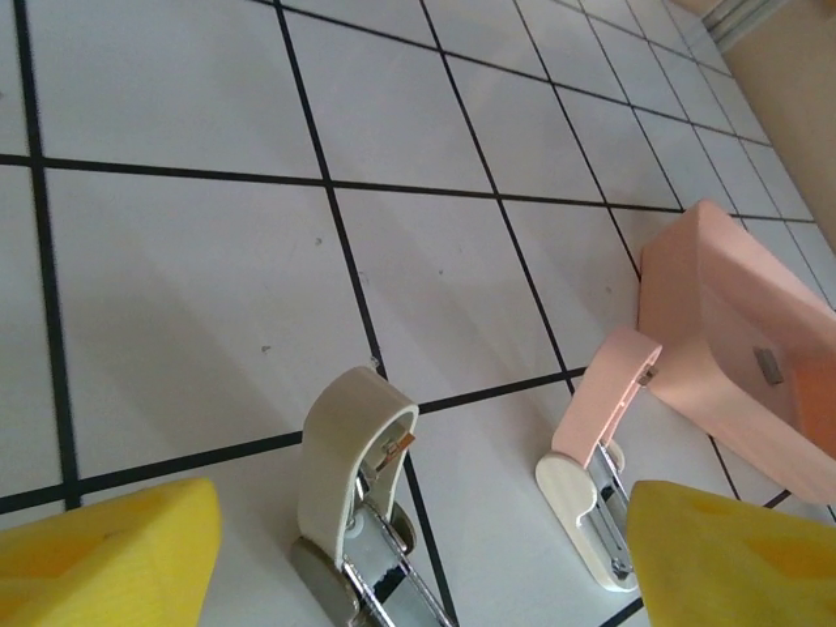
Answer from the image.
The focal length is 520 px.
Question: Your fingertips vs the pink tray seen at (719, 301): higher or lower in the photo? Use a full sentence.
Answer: In the photo, the fingertips appear lower than the pink tray seen at (719, 301).

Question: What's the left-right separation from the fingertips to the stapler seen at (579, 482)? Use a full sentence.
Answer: I need to move sideways to line up with the stapler seen at (579, 482), and the move is 6.0 cm to the right.

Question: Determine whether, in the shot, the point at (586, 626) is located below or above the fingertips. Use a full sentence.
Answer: The point at (586, 626) appears below the fingertips in the shot.

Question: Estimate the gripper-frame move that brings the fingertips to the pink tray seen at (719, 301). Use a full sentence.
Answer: Measured from the fingertips in the gripper's frame, the pink tray seen at (719, 301) lies 21.0 cm to the right, 7.8 cm down and 26.0 cm forward.

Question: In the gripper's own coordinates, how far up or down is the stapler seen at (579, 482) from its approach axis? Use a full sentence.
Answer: For the arm to point straight at the stapler seen at (579, 482), its up/down shift in the tool frame is 7.2 cm down.

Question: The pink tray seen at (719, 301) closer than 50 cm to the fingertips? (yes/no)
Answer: Yes

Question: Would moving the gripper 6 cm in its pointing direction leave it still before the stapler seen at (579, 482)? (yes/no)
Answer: Yes

